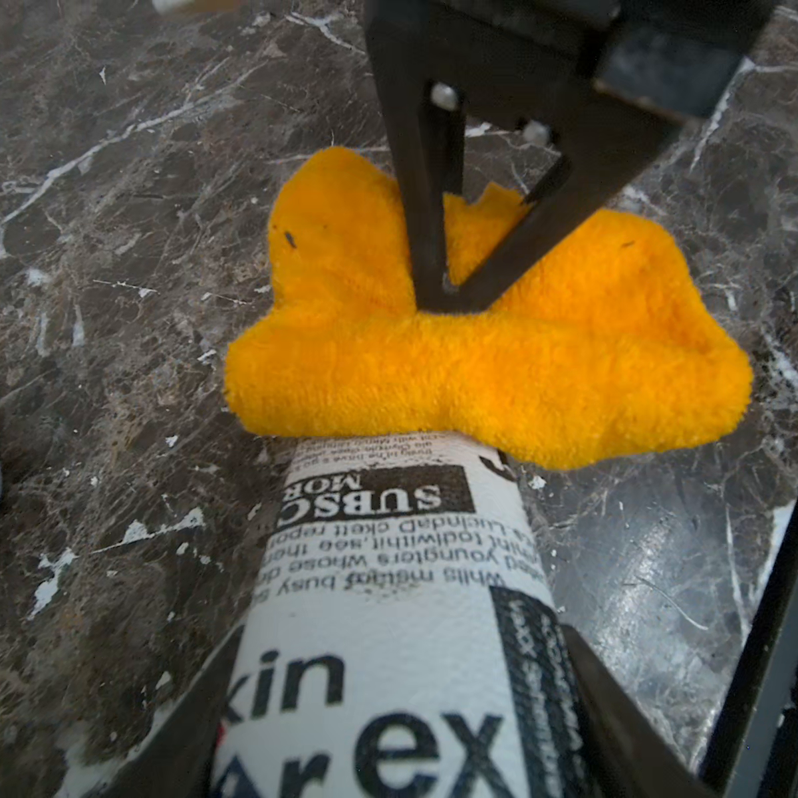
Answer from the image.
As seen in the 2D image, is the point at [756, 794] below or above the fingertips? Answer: below
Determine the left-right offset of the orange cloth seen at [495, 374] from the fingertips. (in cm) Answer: 2.3 centimetres to the right
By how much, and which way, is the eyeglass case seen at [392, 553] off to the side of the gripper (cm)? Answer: 0.2 centimetres to the left
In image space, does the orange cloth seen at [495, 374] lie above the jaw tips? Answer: yes
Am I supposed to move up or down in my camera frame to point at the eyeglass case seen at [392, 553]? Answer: up
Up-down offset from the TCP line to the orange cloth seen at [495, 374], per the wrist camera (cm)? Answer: 4.3 centimetres up
